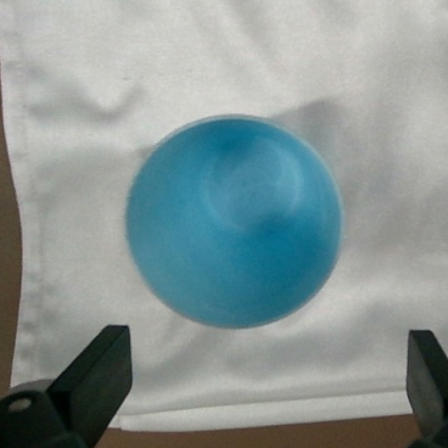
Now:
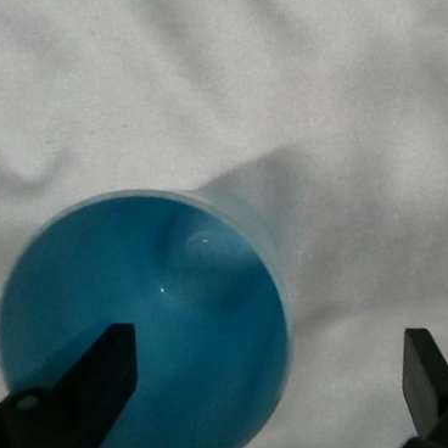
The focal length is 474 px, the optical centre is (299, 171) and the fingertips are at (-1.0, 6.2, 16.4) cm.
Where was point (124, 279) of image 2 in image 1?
[187, 199]
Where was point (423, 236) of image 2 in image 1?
[426, 181]
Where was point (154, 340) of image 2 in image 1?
[208, 250]
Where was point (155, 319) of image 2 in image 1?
[208, 234]
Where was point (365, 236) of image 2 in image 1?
[380, 178]
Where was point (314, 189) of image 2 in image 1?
[344, 135]
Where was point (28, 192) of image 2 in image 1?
[105, 120]
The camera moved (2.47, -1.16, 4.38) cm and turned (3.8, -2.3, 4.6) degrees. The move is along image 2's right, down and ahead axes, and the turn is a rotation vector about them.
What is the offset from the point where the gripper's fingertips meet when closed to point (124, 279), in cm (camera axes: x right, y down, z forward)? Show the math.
In image 1: (187, 199)
Lens distortion: small
Without the rotation = (187, 199) rotated by (-3.8, 2.3, -4.6) degrees = (210, 238)
Parallax in x = 210 − 124 = 86 px
Pixels from centre = 210 − 299 = -89 px
Depth = (focal length × move right − pixels from centre × move ahead) / parallax = (474 × 2.47 − (-89) × 4.38) / 86 = (1170.78 − (-389.82)) / 86 = 1560.6 / 86 = 18.1 cm
Right of the camera = (x − centre x) × depth / focal length = (124 − 299) × 18.1 / 474 = -6.7 cm
Down from the camera = (y − centre y) × depth / focal length = (279 − 171) × 18.1 / 474 = 4.1 cm
Offset = (right, down, depth) − fingertips = (-6.7, 4.1, 18.1) − (-1.0, 6.2, 16.4) = (-5.7, -2.1, 1.7) cm
If I closed now, would that point be between the fingertips? no
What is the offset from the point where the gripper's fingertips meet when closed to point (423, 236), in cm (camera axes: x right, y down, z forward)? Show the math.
In image 1: (426, 181)
Lens distortion: small
Without the rotation = (426, 181) rotated by (-3.8, 2.3, -4.6) degrees = (449, 202)
Parallax in y = 202 − 236 = -34 px
Pixels from centre = 202 − 171 = 31 px
Depth = (focal length × move down − pixels from centre × move ahead) / parallax = (474 × (-1.16) − 31 × 4.38) / (-34) = (-549.84 − 135.78) / (-34) = -685.62 / (-34) = 20.2 cm
Right of the camera = (x − centre x) × depth / focal length = (423 − 299) × 20.2 / 474 = 5.3 cm
Down from the camera = (y − centre y) × depth / focal length = (236 − 171) × 20.2 / 474 = 2.8 cm
Offset = (right, down, depth) − fingertips = (5.3, 2.8, 20.2) − (-1.0, 6.2, 16.4) = (6.3, -3.4, 3.8) cm
If I closed now, would that point be between the fingertips? no
